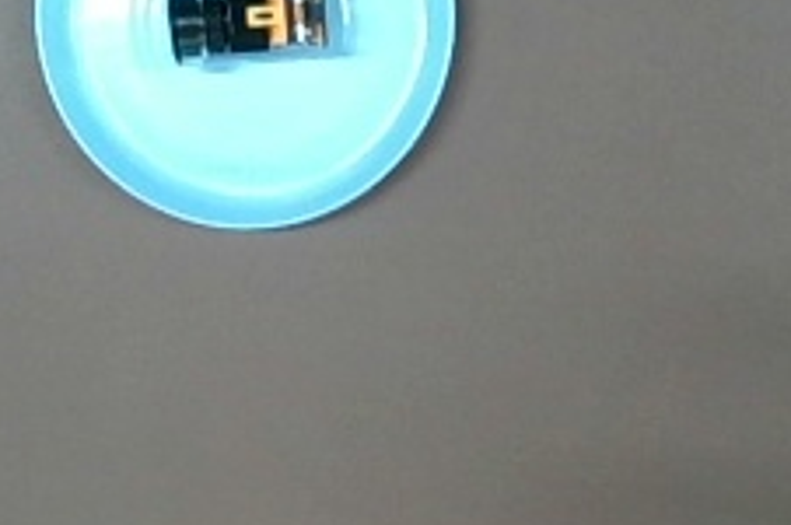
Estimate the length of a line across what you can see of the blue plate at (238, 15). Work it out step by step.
Physical span ≈ 18.4 cm
Opposite edges: (36, 15), (453, 15)
Span in pixels = 453 − 36 = 417 px
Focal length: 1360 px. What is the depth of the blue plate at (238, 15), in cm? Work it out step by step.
Distance = focal length × physical span ÷ span in pixels = 1360 × 18.4 ÷ 417 = 60.0 cm
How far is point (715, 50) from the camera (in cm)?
60.3
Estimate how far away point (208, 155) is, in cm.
61.3
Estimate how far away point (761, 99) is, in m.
0.605
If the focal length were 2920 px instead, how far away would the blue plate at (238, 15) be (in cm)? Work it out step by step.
Distance = focal length × physical span ÷ span in pixels = 2920 × 18.4 ÷ 417 = 128.8 cm
